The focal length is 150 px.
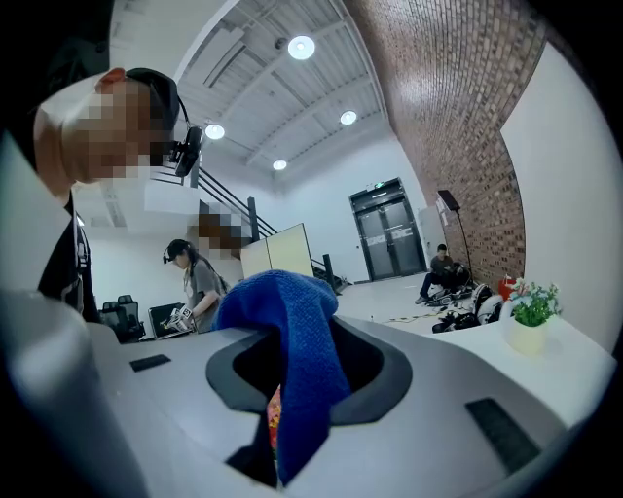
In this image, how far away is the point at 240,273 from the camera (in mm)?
4352

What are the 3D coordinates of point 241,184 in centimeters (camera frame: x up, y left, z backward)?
(232.0, 263.5, -507.0)

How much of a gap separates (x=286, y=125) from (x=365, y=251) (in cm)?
523.4

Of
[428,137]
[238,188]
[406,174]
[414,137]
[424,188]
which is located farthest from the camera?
[238,188]

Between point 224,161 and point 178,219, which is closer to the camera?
point 178,219

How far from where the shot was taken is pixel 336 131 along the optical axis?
5090 millimetres

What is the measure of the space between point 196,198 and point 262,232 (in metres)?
1.997

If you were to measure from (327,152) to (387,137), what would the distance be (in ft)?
7.875

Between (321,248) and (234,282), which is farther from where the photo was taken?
(321,248)

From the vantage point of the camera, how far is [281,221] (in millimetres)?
6439

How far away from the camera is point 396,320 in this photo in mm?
1846

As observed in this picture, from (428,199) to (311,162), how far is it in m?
4.716

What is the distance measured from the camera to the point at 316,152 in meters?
5.623

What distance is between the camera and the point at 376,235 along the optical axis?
4.822 metres

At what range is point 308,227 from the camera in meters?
5.972

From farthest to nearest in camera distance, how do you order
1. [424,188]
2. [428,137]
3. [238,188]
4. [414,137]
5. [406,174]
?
[238,188] → [406,174] → [424,188] → [414,137] → [428,137]

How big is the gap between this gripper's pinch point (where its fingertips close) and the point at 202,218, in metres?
3.889

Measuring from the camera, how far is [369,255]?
4.942 metres

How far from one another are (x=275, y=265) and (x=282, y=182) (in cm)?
523.7

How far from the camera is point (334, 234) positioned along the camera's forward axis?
5.474 m

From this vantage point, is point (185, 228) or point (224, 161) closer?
point (185, 228)

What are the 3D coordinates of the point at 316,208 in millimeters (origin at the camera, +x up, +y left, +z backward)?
(1468, -229, -5794)

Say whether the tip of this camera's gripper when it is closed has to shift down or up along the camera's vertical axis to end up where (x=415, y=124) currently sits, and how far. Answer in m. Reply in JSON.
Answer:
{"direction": "up", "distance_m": 2.632}

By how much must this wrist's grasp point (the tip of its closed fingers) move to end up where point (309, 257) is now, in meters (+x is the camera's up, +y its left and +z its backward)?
(-0.142, 0.026, -2.237)

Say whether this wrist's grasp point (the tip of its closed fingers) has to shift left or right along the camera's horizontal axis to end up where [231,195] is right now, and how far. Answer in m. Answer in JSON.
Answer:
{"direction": "left", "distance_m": 2.101}

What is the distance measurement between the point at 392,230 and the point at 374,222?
682 mm

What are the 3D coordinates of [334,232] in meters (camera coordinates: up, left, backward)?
(0.459, -0.875, -5.474)
